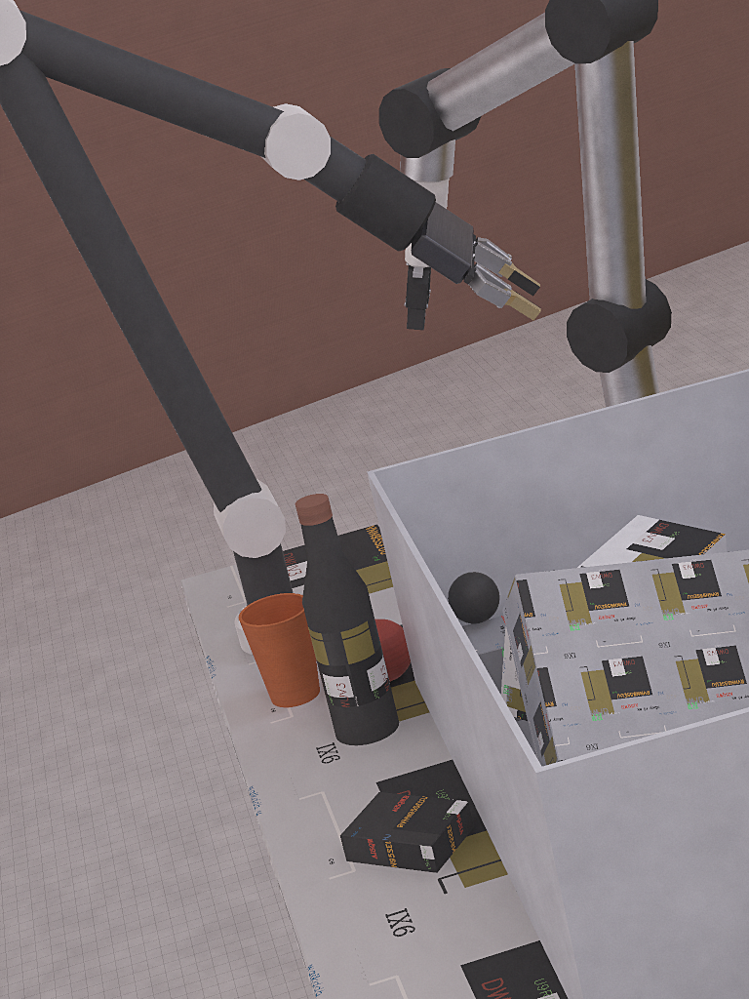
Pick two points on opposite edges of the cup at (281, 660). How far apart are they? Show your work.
Real size ≈ 10.9 cm
Opposite edges: (268, 596), (291, 707)
Size in pixels = √((291 − 268)² + (707 − 596)²) = 113 px
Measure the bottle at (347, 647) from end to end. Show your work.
Real size ≈ 23.7 cm
Opposite edges: (309, 495), (371, 743)
Size in pixels = √((371 − 309)² + (743 − 495)²) = 256 px
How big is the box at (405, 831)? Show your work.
Real size ≈ 9.5 cm
Opposite edges: (349, 825), (465, 838)
Size in pixels = √((465 − 349)² + (838 − 825)²) = 117 px
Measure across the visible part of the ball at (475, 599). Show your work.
Real size ≈ 4.5 cm
Opposite edges: (463, 575), (485, 619)
Size in pixels = √((485 − 463)² + (619 − 575)²) = 49 px
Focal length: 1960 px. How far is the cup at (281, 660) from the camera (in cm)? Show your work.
Depth = focal length × real size ÷ size in pixels = 1960 × 10.9 ÷ 113 = 189.1 cm
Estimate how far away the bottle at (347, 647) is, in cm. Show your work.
Depth = focal length × real size ÷ size in pixels = 1960 × 23.7 ÷ 256 = 181.5 cm
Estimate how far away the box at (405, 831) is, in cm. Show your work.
Depth = focal length × real size ÷ size in pixels = 1960 × 9.5 ÷ 117 = 159.1 cm
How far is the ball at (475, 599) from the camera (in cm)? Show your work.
Depth = focal length × real size ÷ size in pixels = 1960 × 4.5 ÷ 49 = 180.0 cm
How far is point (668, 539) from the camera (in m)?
1.77
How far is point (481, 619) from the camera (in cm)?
176.6
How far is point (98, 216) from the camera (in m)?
1.82
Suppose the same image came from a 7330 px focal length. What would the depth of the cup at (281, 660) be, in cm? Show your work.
Depth = focal length × real size ÷ size in pixels = 7330 × 10.9 ÷ 113 = 707.1 cm
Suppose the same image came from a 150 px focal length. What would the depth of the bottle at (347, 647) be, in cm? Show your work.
Depth = focal length × real size ÷ size in pixels = 150 × 23.7 ÷ 256 = 13.9 cm
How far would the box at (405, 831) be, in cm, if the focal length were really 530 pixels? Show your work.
Depth = focal length × real size ÷ size in pixels = 530 × 9.5 ÷ 117 = 43.0 cm
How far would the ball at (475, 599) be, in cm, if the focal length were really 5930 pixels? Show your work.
Depth = focal length × real size ÷ size in pixels = 5930 × 4.5 ÷ 49 = 544.6 cm
